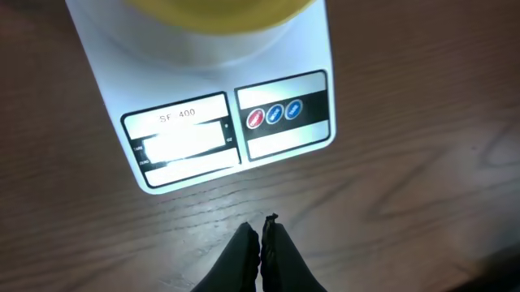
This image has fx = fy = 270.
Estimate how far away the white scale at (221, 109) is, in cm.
17.8
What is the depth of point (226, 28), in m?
0.11
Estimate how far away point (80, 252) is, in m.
0.20
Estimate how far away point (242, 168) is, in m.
0.20
